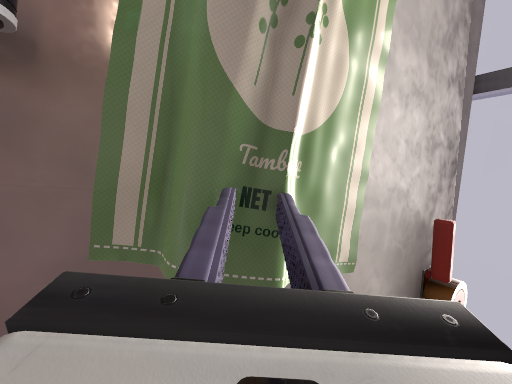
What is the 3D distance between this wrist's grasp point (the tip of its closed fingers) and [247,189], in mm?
37

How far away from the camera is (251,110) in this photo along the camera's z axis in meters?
0.235

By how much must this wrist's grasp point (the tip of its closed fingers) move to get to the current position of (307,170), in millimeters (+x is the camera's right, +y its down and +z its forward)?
(63, -36, 86)

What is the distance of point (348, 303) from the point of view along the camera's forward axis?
0.073 m

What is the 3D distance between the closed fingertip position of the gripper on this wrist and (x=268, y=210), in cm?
3.7

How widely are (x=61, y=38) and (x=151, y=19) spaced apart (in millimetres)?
789

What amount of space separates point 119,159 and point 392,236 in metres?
0.445

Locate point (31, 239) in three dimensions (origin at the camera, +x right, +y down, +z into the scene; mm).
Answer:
(-703, 149, 748)

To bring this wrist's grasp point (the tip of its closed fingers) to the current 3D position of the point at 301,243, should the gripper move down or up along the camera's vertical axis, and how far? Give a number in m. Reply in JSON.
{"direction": "down", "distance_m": 0.018}

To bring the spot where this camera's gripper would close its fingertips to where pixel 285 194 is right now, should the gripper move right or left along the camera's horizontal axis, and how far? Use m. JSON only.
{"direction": "right", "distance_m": 0.025}

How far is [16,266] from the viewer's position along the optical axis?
73.5 cm

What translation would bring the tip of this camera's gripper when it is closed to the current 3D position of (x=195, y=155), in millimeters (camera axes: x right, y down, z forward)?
(-56, -44, 14)

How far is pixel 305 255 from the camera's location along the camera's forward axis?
11.6 centimetres

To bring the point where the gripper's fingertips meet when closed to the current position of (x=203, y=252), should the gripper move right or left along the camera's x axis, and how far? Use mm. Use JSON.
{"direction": "left", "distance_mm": 24}

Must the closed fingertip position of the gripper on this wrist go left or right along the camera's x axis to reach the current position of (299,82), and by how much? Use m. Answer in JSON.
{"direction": "right", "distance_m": 0.044}

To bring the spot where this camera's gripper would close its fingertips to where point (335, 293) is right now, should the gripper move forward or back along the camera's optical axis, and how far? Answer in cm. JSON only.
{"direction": "back", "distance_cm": 13.1}

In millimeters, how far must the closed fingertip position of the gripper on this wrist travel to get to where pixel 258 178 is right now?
44

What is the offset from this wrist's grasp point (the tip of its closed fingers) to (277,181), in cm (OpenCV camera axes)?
(2.2, -2.0, 3.3)

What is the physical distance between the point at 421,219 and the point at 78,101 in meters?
1.028

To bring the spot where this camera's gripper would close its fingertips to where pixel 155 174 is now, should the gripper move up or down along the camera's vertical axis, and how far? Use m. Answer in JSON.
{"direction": "up", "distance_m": 0.028}
